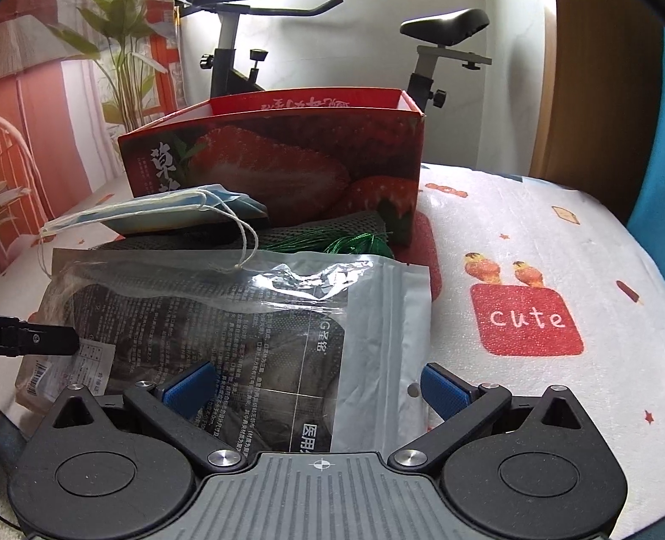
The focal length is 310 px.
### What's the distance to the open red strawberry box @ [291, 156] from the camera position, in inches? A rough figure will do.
It's roughly 10 inches from the lens.

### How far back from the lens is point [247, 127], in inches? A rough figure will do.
It's roughly 10 inches from the lens.

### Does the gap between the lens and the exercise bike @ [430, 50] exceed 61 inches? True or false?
false

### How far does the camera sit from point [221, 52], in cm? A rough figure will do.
76 centimetres.

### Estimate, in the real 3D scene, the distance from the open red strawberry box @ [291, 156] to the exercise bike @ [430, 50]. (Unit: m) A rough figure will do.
Roughly 0.70 metres.

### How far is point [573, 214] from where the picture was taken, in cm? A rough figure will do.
It's roughly 37 centimetres from the lens.

